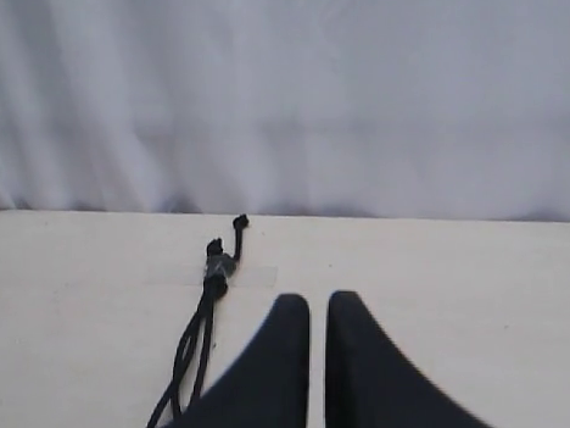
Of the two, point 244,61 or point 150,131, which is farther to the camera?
point 150,131

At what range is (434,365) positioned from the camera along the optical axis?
0.50 meters

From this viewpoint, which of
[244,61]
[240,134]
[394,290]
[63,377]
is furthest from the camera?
[240,134]

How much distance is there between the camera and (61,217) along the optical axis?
76.5cm

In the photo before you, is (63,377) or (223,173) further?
(223,173)

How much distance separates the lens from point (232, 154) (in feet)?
2.27

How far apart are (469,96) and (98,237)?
1.469 feet

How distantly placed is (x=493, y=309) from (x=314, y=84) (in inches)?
11.18

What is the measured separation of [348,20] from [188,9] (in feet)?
0.54

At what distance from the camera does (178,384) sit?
50.9 centimetres

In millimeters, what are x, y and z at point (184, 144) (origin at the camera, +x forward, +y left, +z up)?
(698, 117, 81)

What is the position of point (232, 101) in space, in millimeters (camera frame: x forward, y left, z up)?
(655, 58, 123)

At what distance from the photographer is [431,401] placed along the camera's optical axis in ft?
0.25

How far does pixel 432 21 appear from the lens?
1.857 feet

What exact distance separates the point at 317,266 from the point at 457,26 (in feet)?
0.90

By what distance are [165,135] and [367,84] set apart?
0.24 m

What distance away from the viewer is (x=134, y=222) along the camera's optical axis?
0.74 m

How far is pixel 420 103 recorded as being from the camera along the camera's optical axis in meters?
0.61

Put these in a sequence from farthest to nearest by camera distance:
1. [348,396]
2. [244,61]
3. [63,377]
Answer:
[244,61] > [63,377] > [348,396]

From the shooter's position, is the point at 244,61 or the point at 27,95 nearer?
the point at 244,61

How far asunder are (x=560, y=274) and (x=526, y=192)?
0.11 metres

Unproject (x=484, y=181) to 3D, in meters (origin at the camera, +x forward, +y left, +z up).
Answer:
(0.647, -0.216, 0.036)

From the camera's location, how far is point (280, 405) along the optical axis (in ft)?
0.25
